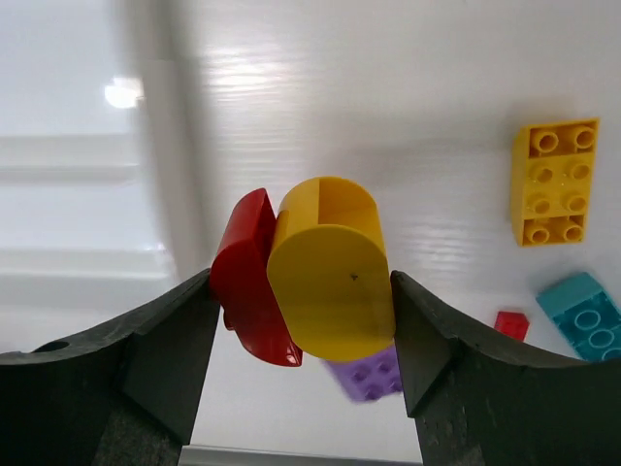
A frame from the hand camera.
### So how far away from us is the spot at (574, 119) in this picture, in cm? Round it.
20

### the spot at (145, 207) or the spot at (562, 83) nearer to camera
spot at (562, 83)

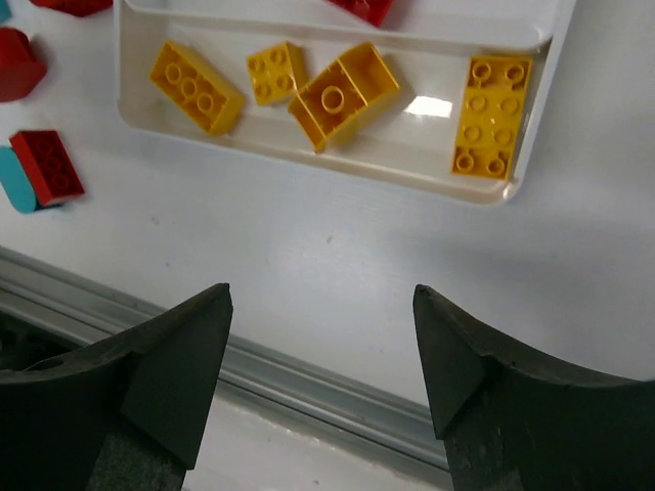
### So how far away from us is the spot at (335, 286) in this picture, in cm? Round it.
30

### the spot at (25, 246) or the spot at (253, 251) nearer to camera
spot at (253, 251)

